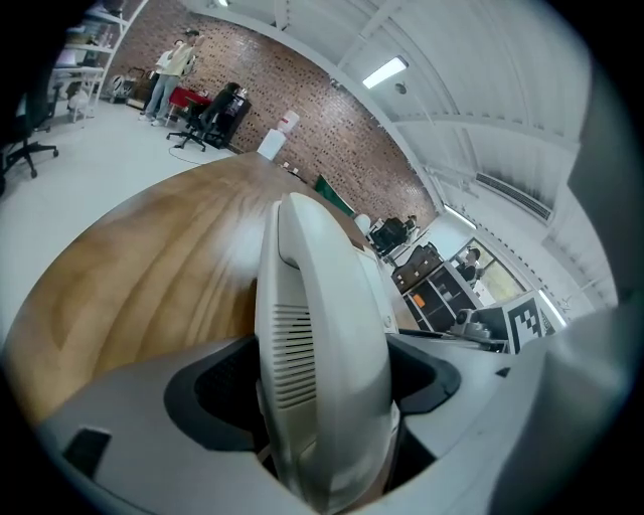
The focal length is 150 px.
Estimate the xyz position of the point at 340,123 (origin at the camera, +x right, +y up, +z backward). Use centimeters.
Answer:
(39.1, 270.7, -250.9)

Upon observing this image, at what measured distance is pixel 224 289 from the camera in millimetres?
115

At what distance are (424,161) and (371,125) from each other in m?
1.676

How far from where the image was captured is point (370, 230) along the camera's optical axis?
4.043 meters

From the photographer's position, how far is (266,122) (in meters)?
2.285

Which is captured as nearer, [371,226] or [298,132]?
[298,132]

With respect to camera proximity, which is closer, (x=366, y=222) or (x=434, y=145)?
(x=434, y=145)

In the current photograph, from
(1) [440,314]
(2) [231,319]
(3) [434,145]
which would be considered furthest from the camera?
(3) [434,145]

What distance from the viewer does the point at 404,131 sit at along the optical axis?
2611 mm

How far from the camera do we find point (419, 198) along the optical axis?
3.892 m

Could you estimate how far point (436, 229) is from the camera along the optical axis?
4.203 m

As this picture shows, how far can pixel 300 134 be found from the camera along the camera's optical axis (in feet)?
8.394

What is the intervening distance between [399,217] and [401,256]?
4.051 ft

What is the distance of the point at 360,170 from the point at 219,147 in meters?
2.988

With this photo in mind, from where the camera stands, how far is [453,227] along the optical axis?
380.1cm

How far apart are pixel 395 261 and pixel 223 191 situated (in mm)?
5083

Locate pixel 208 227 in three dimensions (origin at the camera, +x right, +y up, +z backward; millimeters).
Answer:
(-121, 30, -140)

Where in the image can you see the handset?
(322, 343)
